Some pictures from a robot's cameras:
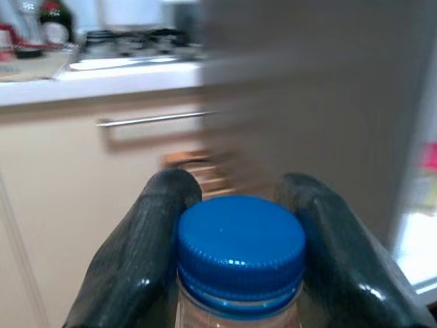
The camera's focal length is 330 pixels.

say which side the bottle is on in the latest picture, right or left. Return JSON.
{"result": "left"}
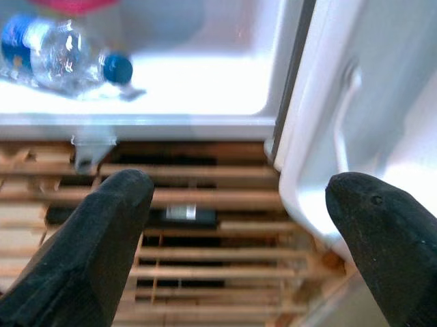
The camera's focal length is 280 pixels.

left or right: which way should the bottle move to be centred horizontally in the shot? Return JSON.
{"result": "right"}
